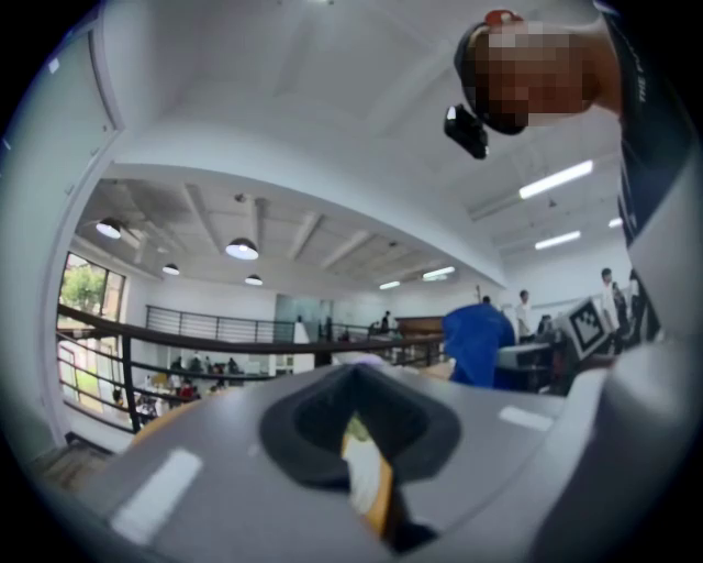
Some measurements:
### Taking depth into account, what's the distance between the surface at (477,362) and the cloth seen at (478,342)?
Around 2.6 cm.

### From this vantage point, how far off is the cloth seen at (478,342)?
Around 17.9 cm.

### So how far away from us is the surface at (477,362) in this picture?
Around 17.0 cm.

